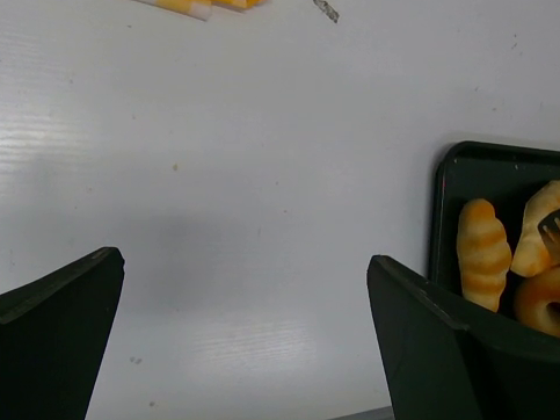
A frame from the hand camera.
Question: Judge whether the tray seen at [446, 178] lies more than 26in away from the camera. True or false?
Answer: False

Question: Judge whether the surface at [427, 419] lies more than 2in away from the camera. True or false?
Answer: True

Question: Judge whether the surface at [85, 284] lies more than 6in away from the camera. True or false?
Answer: False

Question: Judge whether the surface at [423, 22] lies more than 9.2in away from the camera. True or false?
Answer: True

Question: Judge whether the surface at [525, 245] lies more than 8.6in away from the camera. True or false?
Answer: True

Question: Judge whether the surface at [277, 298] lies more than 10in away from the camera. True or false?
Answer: True

